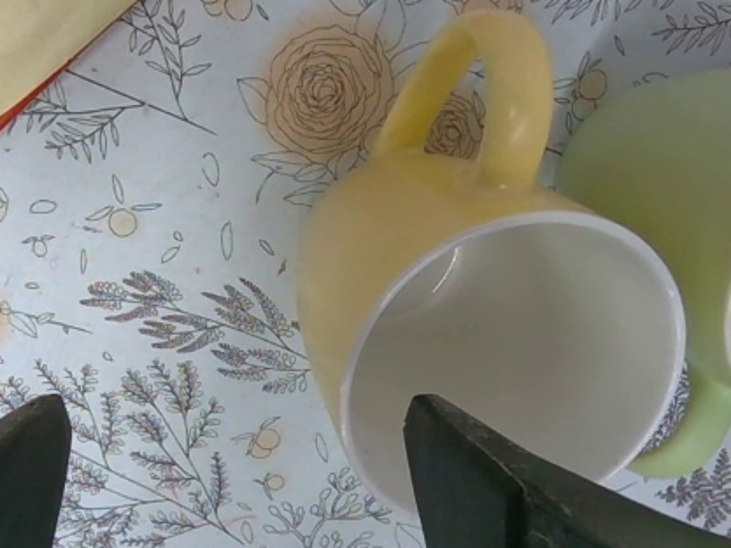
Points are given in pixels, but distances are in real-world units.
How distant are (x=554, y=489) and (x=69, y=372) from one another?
199mm

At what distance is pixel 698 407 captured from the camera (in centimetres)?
21.3

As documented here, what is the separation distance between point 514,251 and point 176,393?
125 millimetres

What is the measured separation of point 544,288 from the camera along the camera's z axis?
22.4 centimetres

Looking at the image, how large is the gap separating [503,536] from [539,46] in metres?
0.104

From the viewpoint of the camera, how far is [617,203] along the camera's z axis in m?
0.227

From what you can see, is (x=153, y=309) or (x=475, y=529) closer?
(x=475, y=529)

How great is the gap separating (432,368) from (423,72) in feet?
0.312

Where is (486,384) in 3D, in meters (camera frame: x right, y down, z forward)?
(0.035, 0.033, 0.233)

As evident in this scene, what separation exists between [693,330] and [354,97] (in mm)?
118

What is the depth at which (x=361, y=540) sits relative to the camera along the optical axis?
310mm

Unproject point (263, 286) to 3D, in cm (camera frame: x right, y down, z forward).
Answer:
(-3.5, 0.4, 25.9)

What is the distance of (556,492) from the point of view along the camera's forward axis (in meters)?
0.096

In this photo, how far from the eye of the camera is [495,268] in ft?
0.824

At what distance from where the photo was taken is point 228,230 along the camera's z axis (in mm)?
249

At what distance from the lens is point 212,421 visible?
27.2 cm

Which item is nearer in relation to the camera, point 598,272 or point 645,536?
point 645,536

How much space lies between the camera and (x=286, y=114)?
241 mm

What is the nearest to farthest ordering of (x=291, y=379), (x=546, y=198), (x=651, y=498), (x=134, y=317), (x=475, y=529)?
(x=475, y=529) < (x=546, y=198) < (x=134, y=317) < (x=291, y=379) < (x=651, y=498)

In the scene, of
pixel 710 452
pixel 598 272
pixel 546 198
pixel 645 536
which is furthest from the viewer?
pixel 710 452

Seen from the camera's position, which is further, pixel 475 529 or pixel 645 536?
pixel 475 529

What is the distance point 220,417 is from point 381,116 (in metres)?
0.120

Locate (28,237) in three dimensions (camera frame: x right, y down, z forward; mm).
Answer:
(-108, -12, 231)
